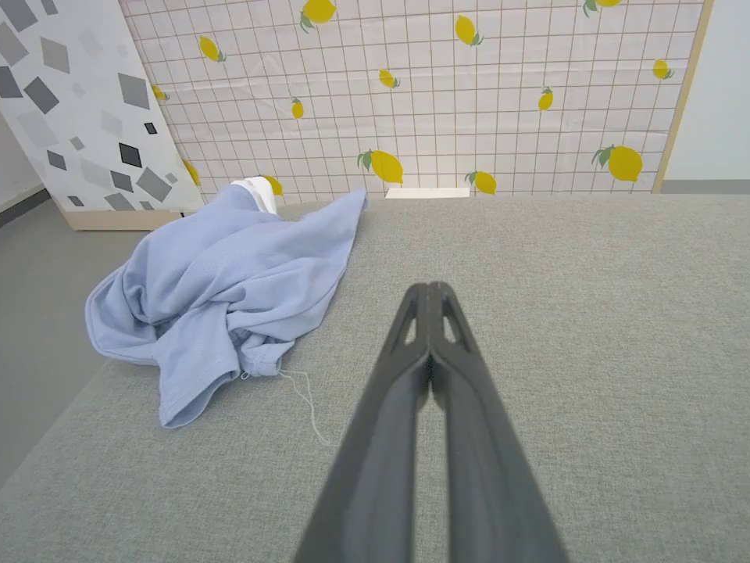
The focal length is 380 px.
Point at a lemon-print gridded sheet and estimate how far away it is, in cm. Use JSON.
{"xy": [504, 104], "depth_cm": 86.8}
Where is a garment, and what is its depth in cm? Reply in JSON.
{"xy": [223, 286], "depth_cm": 28.5}
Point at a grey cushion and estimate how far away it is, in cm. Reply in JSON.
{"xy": [694, 321], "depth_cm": 28.0}
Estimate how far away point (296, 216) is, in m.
0.50
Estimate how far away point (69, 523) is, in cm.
21.8
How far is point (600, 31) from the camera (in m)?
0.76
